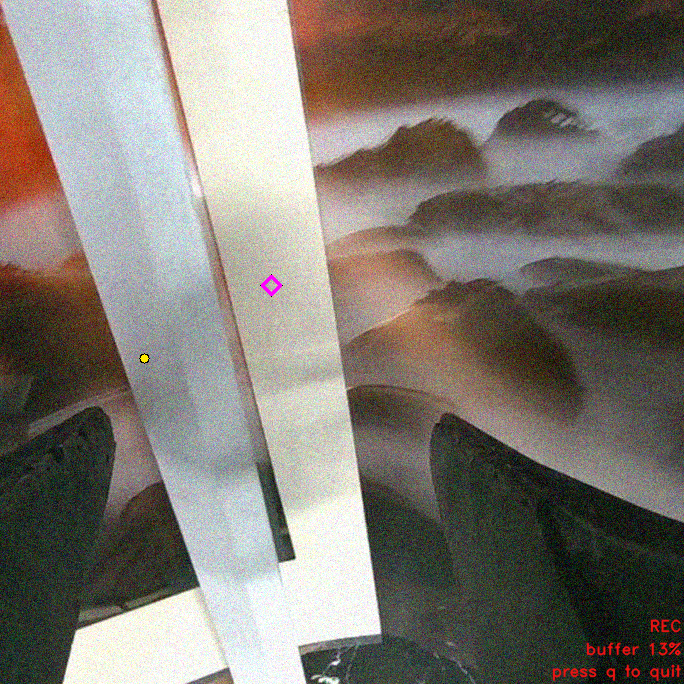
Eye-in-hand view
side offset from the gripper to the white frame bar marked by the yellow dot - Left 2.9 cm
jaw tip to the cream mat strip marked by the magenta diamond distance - 3.3 cm
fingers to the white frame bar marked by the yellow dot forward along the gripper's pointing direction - 0.7 cm
